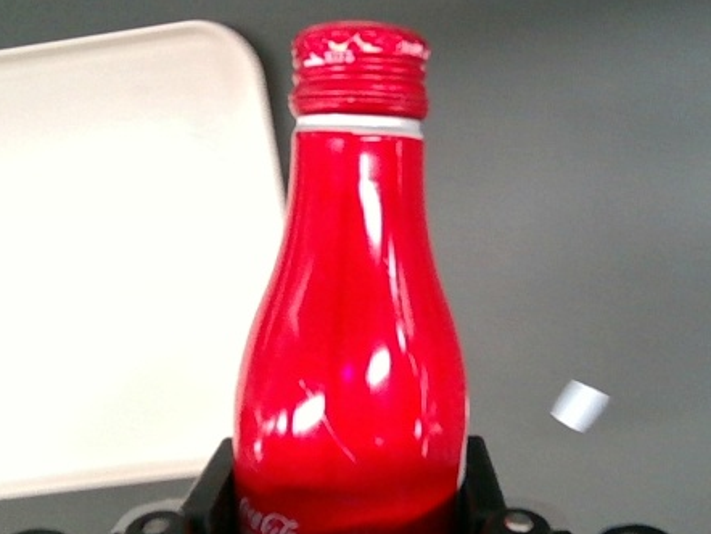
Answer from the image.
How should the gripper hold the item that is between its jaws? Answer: Grip it firmly but gently around the body, keeping it steady so it doesn't slip or get dented.
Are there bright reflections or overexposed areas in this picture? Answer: Yes, there are shiny glare spots and the large pale surface on the left is washed out.
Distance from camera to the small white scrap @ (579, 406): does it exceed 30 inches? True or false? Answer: false
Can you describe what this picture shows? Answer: A red Coca-Cola bottle with a red cap stands out in front of a grey surface, with a pale tray-like object on the left, a small white piece on the right and black gripper parts at the bottom.
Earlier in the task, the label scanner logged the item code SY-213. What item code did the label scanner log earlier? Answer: SY-213
